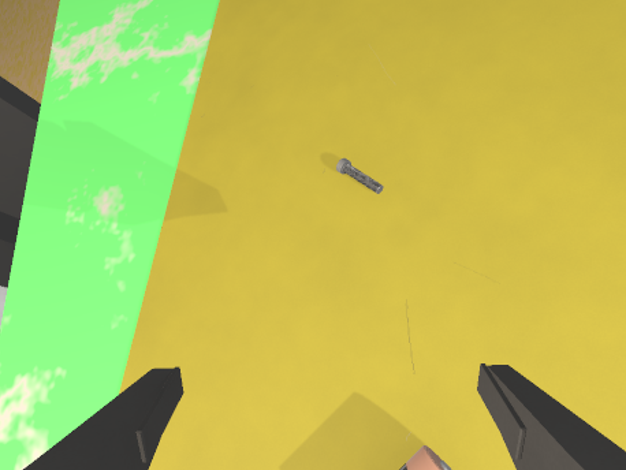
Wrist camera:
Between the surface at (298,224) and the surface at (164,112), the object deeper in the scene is the surface at (164,112).
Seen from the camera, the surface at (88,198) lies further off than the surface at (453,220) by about 114 millimeters.
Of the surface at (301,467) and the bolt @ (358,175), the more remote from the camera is the bolt @ (358,175).
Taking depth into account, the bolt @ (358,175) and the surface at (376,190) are 15 millimeters apart.
